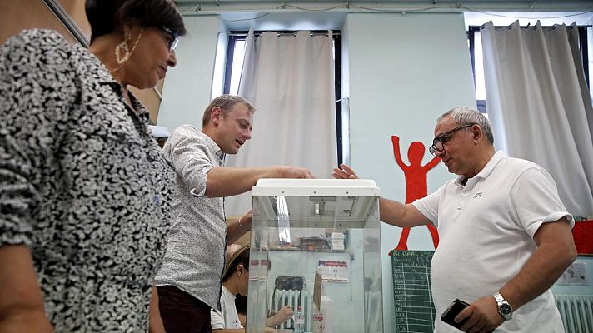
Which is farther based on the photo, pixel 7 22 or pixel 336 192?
pixel 7 22

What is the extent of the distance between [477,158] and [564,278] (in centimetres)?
160

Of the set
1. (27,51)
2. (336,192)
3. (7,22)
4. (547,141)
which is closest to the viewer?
(27,51)

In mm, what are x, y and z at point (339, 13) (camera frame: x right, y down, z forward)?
(345, -1228, 3037)

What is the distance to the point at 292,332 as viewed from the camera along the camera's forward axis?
3.38ft

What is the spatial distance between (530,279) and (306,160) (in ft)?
6.04

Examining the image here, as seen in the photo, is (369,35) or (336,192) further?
(369,35)

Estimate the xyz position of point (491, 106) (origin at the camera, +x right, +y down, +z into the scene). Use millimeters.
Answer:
(1457, -444, 2820)

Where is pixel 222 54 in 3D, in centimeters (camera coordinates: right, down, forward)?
(-61, -92, 311)

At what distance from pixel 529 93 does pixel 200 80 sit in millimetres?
2445

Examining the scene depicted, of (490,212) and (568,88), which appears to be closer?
(490,212)

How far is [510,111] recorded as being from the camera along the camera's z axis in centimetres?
276

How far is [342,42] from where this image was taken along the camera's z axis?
315cm

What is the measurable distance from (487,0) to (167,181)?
126 inches

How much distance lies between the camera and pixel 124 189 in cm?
56

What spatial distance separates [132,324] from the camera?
57 centimetres

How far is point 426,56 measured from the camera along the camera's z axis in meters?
2.85

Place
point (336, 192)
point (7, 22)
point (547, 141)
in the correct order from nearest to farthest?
point (336, 192), point (7, 22), point (547, 141)

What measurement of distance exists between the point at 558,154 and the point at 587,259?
72 cm

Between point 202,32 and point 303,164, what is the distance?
1.38 metres

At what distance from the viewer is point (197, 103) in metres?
2.79

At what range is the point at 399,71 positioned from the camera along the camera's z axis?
283 cm

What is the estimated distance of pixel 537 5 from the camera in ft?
9.93
